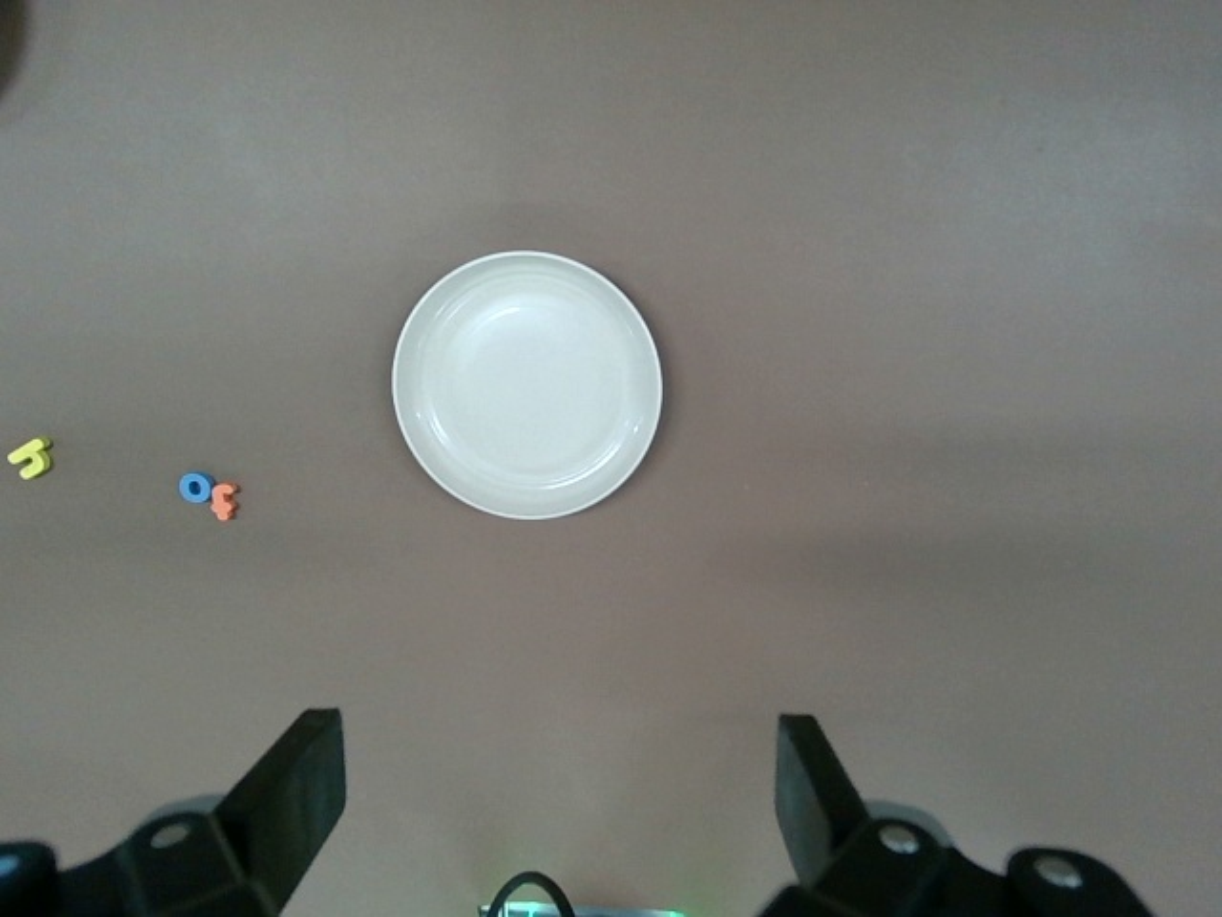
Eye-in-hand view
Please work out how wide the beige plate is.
about 20.1 cm

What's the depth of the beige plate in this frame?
about 56.4 cm

